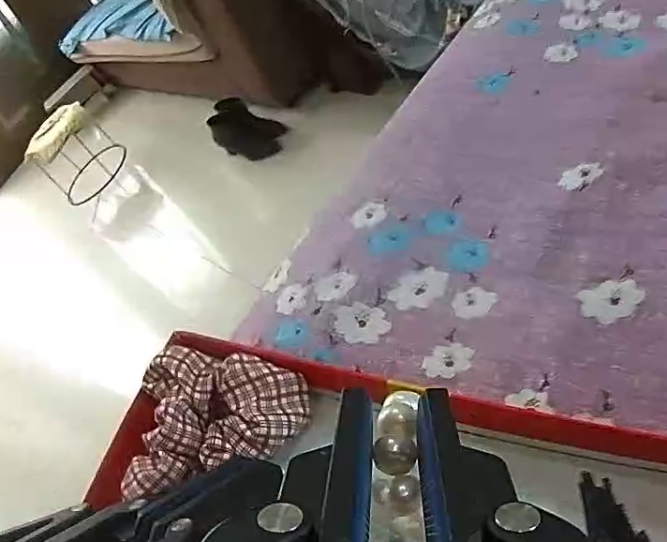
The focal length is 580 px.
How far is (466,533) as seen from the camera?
0.08 meters

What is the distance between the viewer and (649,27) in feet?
1.00

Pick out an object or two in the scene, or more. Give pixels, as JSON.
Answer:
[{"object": "pearl bracelet", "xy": [396, 457]}]

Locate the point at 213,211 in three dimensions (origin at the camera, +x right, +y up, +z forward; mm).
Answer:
(-380, 185, 1781)

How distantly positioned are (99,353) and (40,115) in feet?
6.62

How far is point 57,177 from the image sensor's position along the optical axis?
2.47 metres

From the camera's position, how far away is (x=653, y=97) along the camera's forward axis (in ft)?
0.89

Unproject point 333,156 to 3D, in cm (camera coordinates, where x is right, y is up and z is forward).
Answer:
(-0.1, 33.1, 164.7)

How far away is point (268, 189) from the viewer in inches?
66.95

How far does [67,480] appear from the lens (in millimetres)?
1440

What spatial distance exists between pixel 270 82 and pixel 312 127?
0.673 feet

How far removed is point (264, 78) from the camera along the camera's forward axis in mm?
1753

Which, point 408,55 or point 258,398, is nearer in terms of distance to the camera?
point 258,398

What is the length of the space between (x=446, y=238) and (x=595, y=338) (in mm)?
92

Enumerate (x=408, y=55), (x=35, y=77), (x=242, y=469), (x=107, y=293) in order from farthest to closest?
(x=35, y=77), (x=107, y=293), (x=408, y=55), (x=242, y=469)

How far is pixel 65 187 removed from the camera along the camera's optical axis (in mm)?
2452

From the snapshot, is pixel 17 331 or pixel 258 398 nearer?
pixel 258 398

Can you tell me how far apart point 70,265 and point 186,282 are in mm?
706
